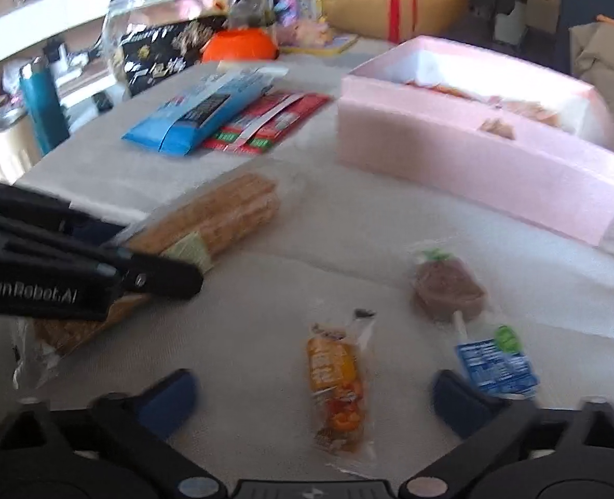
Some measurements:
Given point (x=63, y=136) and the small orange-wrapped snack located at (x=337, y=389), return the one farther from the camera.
point (x=63, y=136)
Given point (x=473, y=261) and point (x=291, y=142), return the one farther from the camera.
point (x=291, y=142)
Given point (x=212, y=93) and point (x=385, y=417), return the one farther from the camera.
point (x=212, y=93)
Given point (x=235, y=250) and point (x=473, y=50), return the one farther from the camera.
point (x=473, y=50)
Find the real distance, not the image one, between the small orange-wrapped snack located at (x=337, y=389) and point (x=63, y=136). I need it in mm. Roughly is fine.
682 mm
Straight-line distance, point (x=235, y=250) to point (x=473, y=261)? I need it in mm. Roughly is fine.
131 mm
